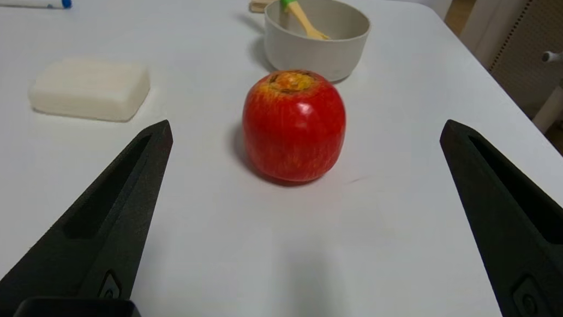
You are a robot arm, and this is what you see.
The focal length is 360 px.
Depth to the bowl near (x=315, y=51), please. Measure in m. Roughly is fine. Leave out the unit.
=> 0.34
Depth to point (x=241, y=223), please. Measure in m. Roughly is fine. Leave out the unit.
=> 0.24
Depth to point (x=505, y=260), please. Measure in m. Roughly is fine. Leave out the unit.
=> 0.09
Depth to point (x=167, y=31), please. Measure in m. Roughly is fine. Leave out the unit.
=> 0.44
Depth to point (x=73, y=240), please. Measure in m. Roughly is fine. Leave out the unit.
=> 0.08
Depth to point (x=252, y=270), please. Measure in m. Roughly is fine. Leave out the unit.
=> 0.21
